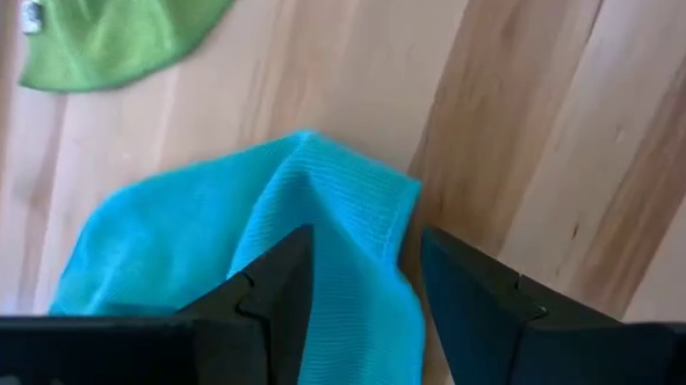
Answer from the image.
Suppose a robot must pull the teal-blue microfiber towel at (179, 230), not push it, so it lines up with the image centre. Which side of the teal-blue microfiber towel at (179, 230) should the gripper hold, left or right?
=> Right.
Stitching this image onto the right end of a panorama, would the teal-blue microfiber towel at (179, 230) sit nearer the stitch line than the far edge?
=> Yes.
